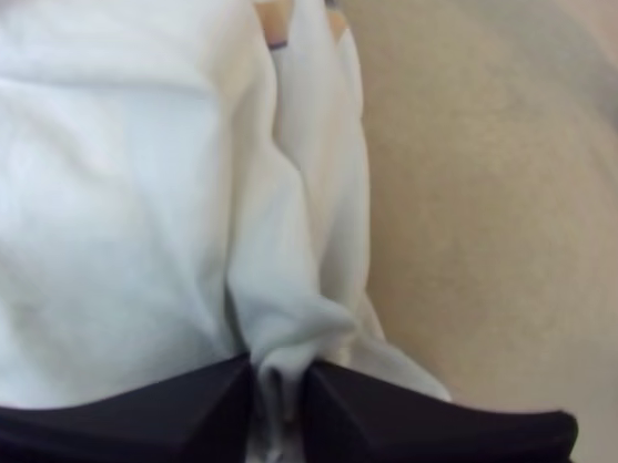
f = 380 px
[INFO] further back: the surface at <474, 127> or the surface at <44, 105>: surface at <474, 127>
[INFO] the surface at <266, 96> distance to camera (metres): 0.132
[INFO] the surface at <178, 86> distance from viewpoint (metres): 0.124
[INFO] the surface at <143, 181> distance to camera (metres): 0.122
[INFO] estimated depth of the surface at <188, 201> (metres): 0.118
[INFO] the surface at <62, 368> z-depth (metres): 0.106
[INFO] the surface at <474, 127> → the surface at <188, 201> length (metres): 0.122
